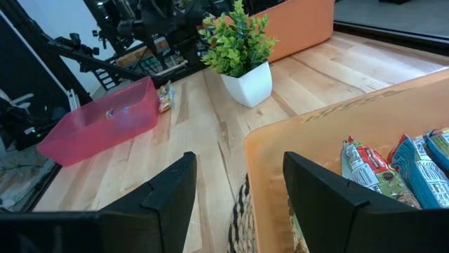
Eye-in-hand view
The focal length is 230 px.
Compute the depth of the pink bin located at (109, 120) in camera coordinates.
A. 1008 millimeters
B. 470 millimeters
B
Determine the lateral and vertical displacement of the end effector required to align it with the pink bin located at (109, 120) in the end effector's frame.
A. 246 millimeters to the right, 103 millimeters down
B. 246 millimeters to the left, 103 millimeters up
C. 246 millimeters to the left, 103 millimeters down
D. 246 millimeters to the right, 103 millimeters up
C
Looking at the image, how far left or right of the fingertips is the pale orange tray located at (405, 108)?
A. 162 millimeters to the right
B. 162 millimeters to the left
A
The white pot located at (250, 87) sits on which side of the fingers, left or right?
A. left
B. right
B
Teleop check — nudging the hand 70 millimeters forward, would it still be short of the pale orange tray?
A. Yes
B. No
A
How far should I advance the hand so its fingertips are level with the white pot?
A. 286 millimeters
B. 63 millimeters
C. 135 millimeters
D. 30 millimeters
A
